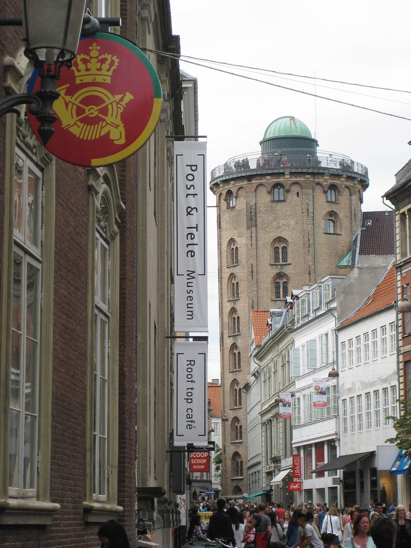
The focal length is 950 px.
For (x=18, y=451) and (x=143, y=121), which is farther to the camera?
(x=18, y=451)

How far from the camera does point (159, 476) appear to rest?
746 inches

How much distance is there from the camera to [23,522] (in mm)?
6391

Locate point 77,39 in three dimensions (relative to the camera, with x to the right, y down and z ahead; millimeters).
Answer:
(-554, -1018, 4129)

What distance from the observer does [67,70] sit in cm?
595

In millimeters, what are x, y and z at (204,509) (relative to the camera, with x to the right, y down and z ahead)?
(-49, 13810, 55625)

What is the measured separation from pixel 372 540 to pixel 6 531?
3.27 meters

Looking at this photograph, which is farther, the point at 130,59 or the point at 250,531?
the point at 250,531

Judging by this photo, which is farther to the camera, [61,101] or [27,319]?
[27,319]

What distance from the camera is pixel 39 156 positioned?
7164 millimetres

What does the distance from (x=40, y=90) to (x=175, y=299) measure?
553 inches

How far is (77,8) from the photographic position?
4.11m

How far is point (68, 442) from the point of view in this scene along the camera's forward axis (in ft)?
26.6

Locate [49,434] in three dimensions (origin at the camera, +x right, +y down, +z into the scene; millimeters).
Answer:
(-1177, 1213, 7184)

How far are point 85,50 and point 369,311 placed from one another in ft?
142

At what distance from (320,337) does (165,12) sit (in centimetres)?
3775

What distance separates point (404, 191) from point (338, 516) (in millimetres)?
25612

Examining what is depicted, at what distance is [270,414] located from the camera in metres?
69.1

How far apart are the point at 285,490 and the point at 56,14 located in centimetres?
6101

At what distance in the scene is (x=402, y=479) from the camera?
135 ft

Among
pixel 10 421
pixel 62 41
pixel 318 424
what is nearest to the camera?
pixel 62 41

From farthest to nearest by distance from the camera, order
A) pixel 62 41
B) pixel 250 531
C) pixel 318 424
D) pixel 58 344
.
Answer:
pixel 318 424 > pixel 250 531 > pixel 58 344 > pixel 62 41

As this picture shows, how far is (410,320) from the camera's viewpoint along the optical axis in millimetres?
41906
